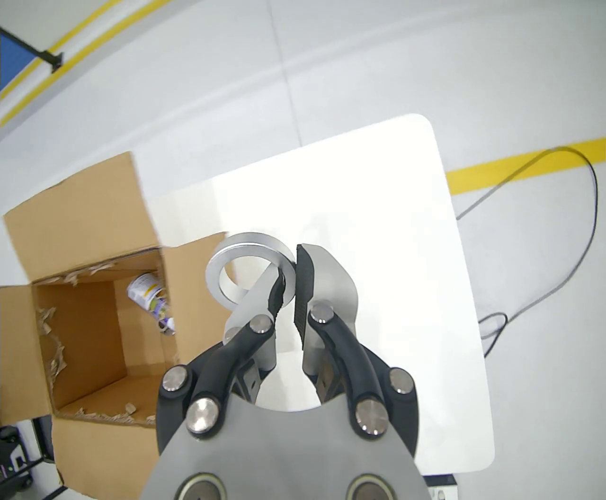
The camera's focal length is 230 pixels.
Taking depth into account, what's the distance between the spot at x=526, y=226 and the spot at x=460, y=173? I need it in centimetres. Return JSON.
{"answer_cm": 30.0}
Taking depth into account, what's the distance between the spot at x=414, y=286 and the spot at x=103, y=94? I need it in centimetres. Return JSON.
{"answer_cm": 208.5}
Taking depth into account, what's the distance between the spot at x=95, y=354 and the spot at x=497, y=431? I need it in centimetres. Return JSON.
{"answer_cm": 125.7}
